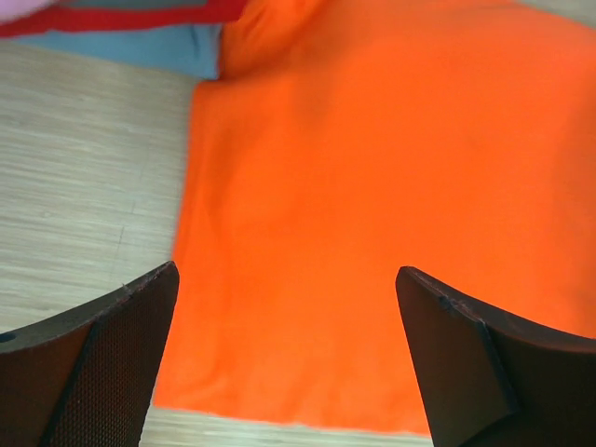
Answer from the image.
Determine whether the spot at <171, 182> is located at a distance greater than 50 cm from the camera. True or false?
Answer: False
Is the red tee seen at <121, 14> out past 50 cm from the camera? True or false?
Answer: False
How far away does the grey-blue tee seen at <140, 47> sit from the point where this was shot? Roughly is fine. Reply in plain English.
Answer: Depth: 26 cm.
